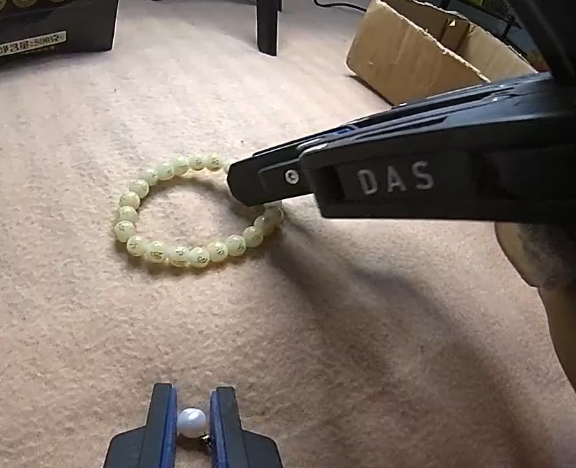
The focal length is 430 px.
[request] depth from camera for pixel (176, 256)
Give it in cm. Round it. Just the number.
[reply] 14
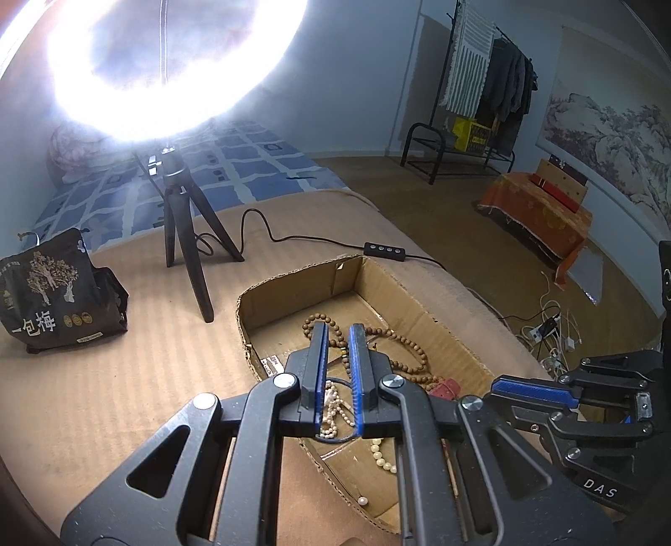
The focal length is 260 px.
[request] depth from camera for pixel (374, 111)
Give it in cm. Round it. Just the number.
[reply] 165
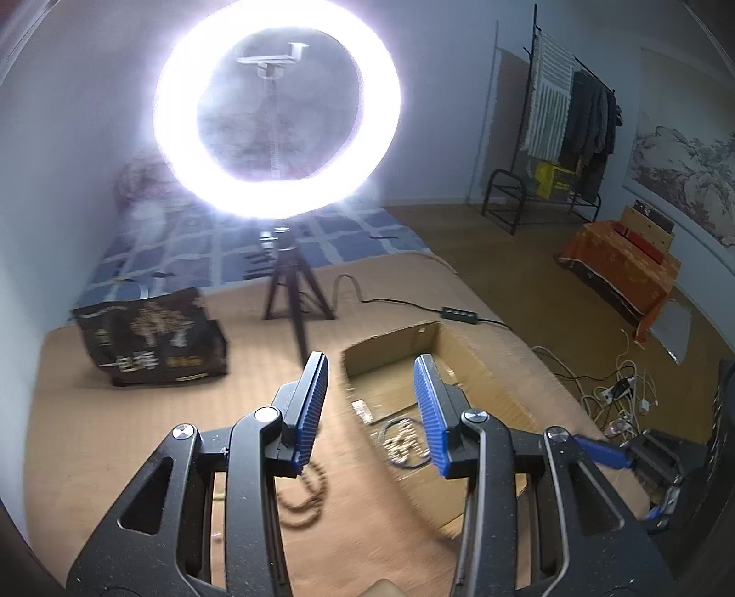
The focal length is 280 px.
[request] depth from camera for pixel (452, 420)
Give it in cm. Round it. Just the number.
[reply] 7
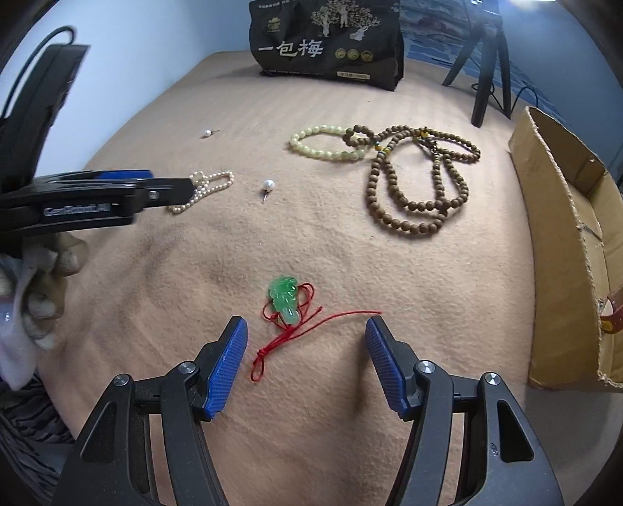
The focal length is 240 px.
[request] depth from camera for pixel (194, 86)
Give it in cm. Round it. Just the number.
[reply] 34
